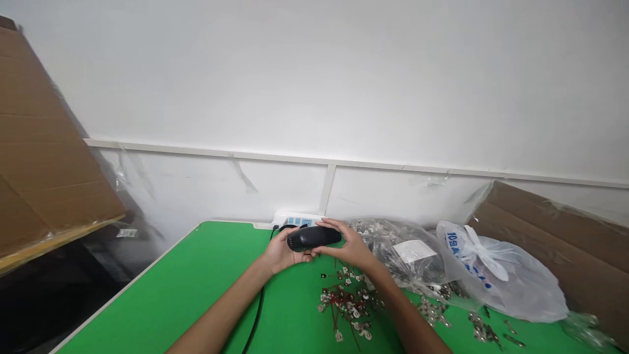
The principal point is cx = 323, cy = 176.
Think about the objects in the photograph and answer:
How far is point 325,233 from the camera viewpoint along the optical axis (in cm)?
36.6

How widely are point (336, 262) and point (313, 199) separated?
0.829 ft

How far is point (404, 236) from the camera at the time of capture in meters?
0.486

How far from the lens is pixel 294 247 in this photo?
0.333 metres

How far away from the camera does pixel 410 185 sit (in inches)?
21.53

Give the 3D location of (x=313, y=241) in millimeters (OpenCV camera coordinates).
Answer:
(-21, 190, 340)

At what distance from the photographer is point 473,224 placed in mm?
648

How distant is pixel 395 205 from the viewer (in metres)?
0.591

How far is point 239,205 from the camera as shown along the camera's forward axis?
565mm

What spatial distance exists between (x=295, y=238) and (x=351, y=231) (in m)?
0.126

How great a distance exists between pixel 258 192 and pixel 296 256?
28.6 centimetres

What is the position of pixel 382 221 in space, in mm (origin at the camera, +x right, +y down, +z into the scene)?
(211, 214, 552)

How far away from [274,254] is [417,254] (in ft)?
1.238

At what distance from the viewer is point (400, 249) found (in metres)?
0.443

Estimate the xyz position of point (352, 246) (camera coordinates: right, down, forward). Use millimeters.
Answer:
(64, 201, 334)

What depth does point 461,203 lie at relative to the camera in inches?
24.03

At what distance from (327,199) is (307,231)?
0.223 meters

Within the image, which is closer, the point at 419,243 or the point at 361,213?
the point at 419,243

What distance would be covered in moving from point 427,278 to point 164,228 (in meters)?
0.959

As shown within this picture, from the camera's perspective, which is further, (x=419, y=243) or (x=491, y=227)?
(x=491, y=227)
